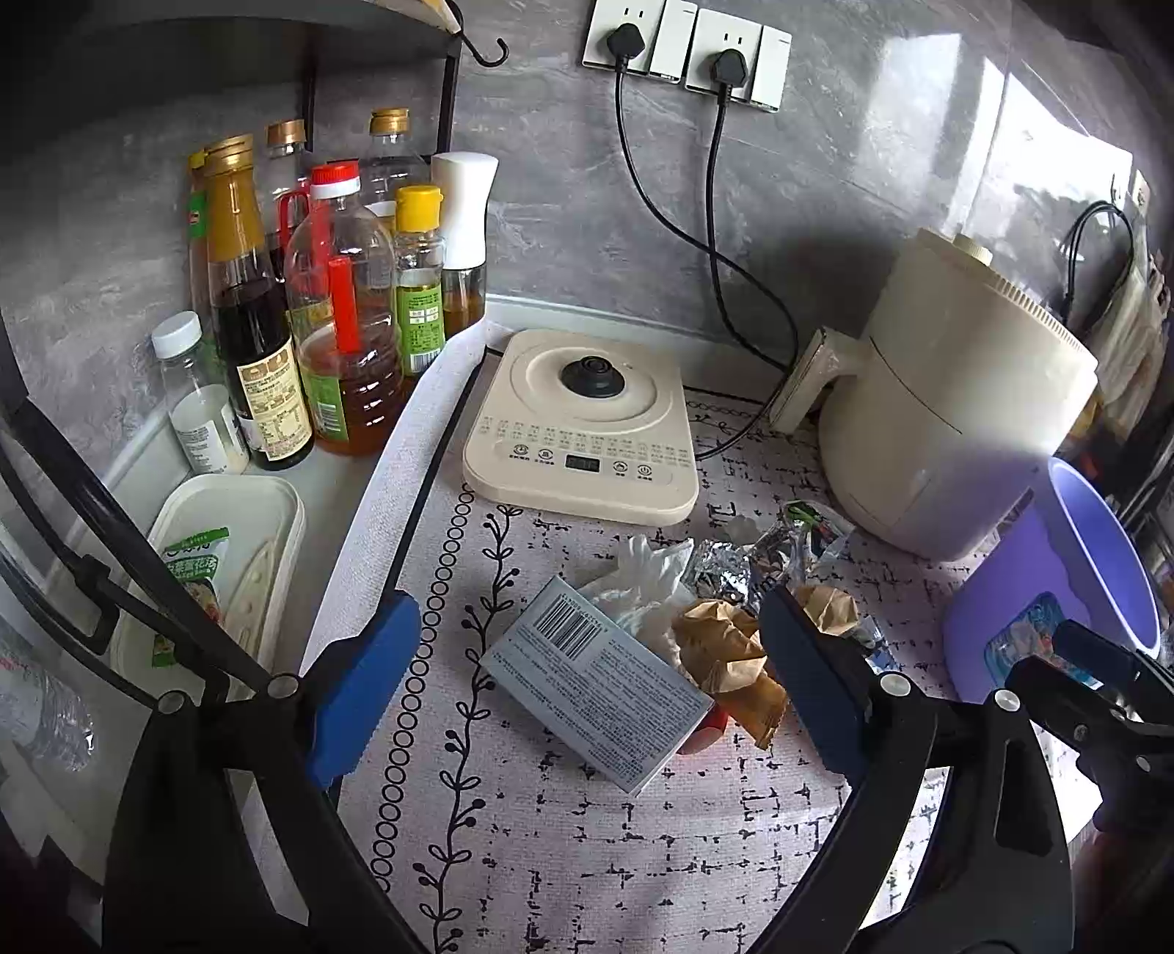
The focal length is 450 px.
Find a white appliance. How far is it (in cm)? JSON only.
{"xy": [580, 428], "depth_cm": 34.7}
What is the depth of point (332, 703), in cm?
6.4
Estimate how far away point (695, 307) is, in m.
0.44
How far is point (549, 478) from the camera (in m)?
0.30
